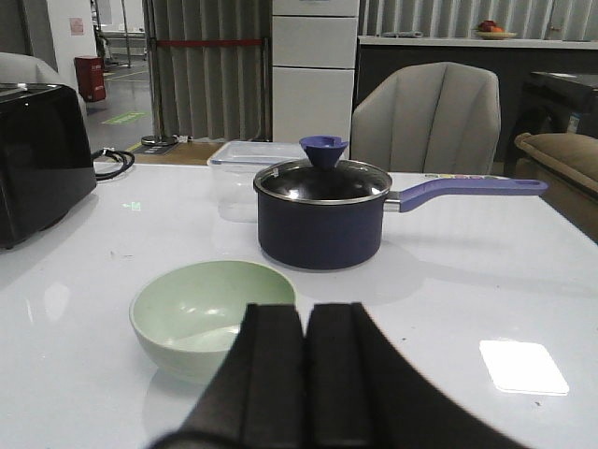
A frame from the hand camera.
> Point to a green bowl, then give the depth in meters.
[201, 312], 0.454 metres
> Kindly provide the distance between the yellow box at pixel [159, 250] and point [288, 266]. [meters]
I can't see the yellow box here.
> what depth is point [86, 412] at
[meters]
0.342 metres
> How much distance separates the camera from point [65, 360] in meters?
0.394 metres
